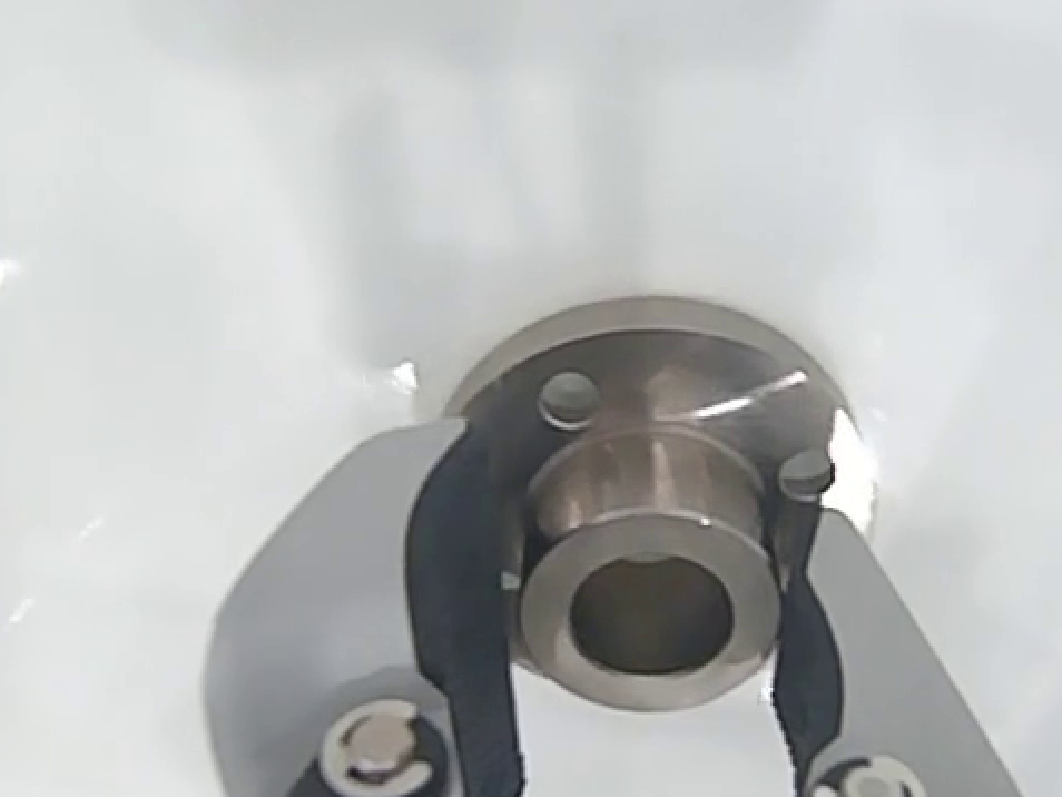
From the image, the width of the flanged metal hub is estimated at 4.0 centimeters.
